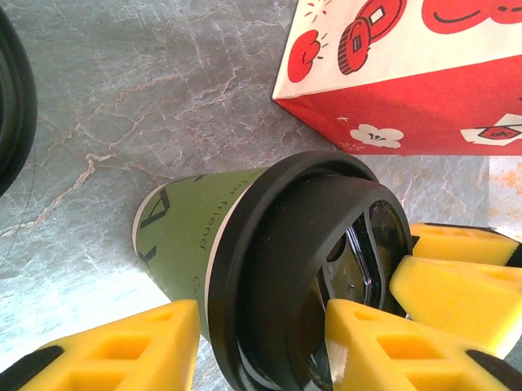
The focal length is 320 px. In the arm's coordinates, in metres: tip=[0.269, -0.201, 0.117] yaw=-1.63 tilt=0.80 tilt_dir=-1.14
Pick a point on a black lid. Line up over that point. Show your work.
Black lid: pixel (285, 261)
Where the gripper would land: (261, 314)
Error right in the image ≈ -0.003 m
Error up in the image ≈ 0.020 m
Image right, in the arm's axes = (cos(yaw), sin(yaw)) = (cos(-1.63), sin(-1.63)) = (-0.059, -0.998)
Image up, in the arm's axes = (-sin(yaw), cos(yaw)) = (0.998, -0.059)
Move = error right * image right + error up * image up = -0.003 * (-0.059, -0.998) + 0.020 * (0.998, -0.059) = (0.020, 0.002) m
Goal = tip + move = (0.269, -0.201) + (0.020, 0.002) = (0.289, -0.199) m
Distance to move = sqrt(0.020^2 + 0.002^2) = 0.02010 m
Lined up already (within 0.02 m)? 0.02010 >= 0.02, so no
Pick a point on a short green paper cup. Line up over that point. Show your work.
Short green paper cup: pixel (188, 236)
Where the gripper would land: (261, 314)
Error right in the image ≈ -0.006 m
Error up in the image ≈ 0.020 m
Image right, in the arm's axes = (cos(yaw), sin(yaw)) = (cos(-1.63), sin(-1.63)) = (-0.059, -0.998)
Image up, in the arm's axes = (-sin(yaw), cos(yaw)) = (0.998, -0.059)
Move = error right * image right + error up * image up = -0.006 * (-0.059, -0.998) + 0.020 * (0.998, -0.059) = (0.020, 0.005) m
Goal = tip + move = (0.269, -0.201) + (0.020, 0.005) = (0.289, -0.196) m
Distance to move = sqrt(0.020^2 + 0.005^2) = 0.021 m
Lined up already (within 0.02 m)? 0.021 >= 0.02, so no
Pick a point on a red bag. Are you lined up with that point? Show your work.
Red bag: pixel (408, 98)
Where the gripper would land: (261, 314)
Error right in the image ≈ 0.118 m
Error up in the image ≈ 0.077 m
Image right, in the arm's axes = (cos(yaw), sin(yaw)) = (cos(-1.63), sin(-1.63)) = (-0.059, -0.998)
Image up, in the arm's axes = (-sin(yaw), cos(yaw)) = (0.998, -0.059)
Move = error right * image right + error up * image up = 0.118 * (-0.059, -0.998) + 0.077 * (0.998, -0.059) = (0.070, -0.122) m
Goal = tip + move = (0.269, -0.201) + (0.070, -0.122) = (0.339, -0.323) m
Distance to move = sqrt(0.070^2 + (-0.122)^2) = 0.141 m
Lined up (within 0.02 m)? 0.141 >= 0.02, so no
